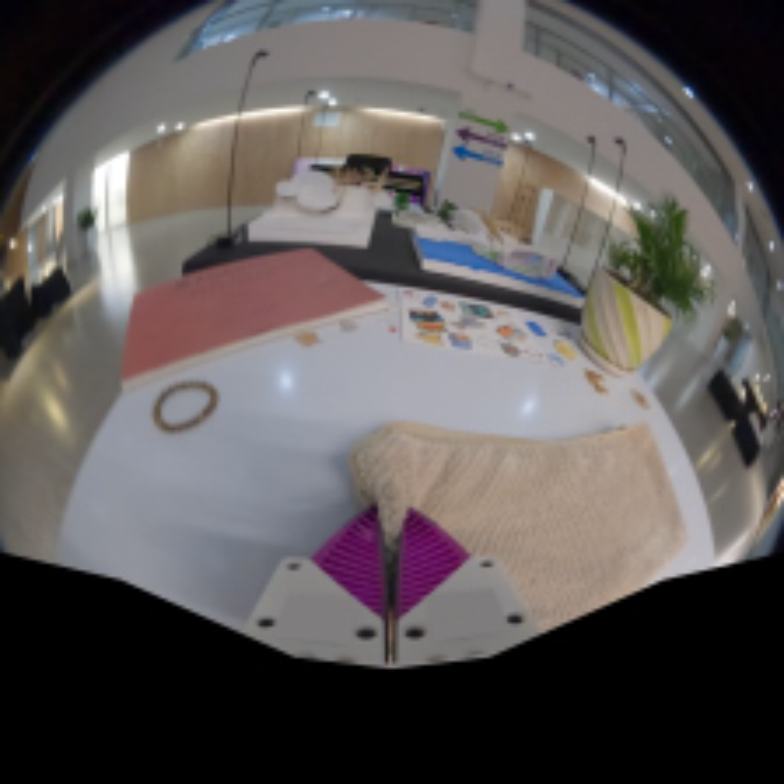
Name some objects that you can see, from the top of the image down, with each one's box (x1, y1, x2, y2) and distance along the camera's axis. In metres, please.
1. blue book: [413, 231, 584, 304]; 0.672 m
2. pink book: [122, 248, 388, 388]; 0.324 m
3. striped plant pot: [581, 270, 672, 374]; 0.374 m
4. sticker sheet: [399, 290, 581, 368]; 0.434 m

